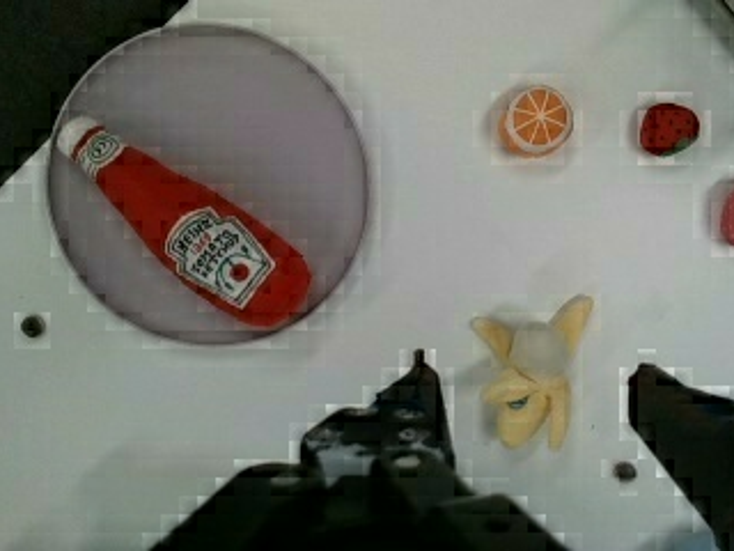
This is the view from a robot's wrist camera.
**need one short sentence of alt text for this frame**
Toy food items and a round plate on a white surface, seen from above a black gripper.

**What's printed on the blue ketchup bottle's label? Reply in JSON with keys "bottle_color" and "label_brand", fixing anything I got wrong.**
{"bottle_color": "red, not blue", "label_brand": "Heinz"}

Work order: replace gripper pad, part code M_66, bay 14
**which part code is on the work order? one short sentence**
The part code is M_66.

**How far back from the lens is the spot at pixel (618, 453)?**
about 54.5 cm

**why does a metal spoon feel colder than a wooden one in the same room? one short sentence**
Metal conducts heat away from your hand faster than wood does.

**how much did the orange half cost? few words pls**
Can't tell from a photo.

**Please report the distance between the lens and the banana at (533, 379).**
about 53.8 cm

**If I'm looking through this camera, how far away is the spot at pixel (393, 506)?**
about 9.9 cm

**Work out how far the spot at pixel (485, 389) is from the camera's viewpoint.**
about 54.3 cm

